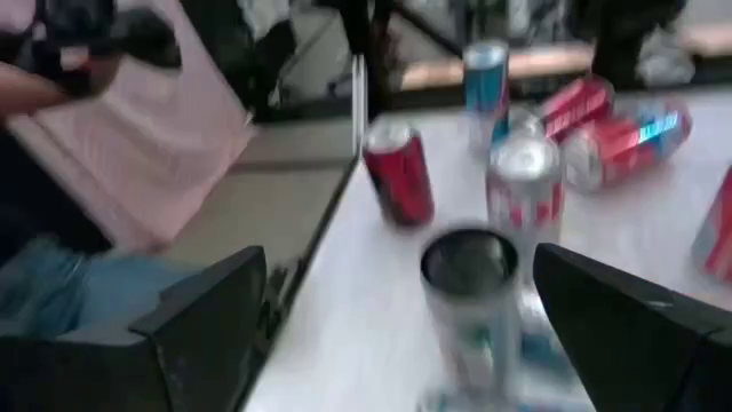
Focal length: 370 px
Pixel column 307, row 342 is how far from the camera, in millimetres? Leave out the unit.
378

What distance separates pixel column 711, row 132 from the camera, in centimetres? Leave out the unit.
44.0

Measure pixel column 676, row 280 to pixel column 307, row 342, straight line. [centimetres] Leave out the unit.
34.4

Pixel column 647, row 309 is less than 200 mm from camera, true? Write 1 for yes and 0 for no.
1

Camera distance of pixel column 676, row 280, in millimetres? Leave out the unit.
326

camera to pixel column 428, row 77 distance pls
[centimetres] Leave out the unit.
67.9

